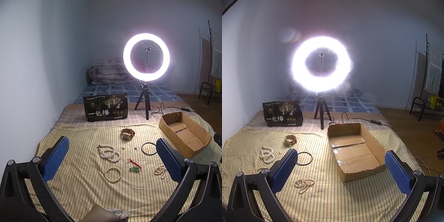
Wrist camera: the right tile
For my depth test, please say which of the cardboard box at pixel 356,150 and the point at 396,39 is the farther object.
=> The point at 396,39, it's more distant.
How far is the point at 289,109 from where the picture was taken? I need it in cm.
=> Somewhere near 55.1cm.
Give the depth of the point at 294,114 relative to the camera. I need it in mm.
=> Maybe 557mm.
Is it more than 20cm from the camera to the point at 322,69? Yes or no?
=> Yes.
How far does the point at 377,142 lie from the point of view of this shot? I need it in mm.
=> Around 366mm.
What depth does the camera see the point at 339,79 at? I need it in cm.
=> It's about 51.9cm away.
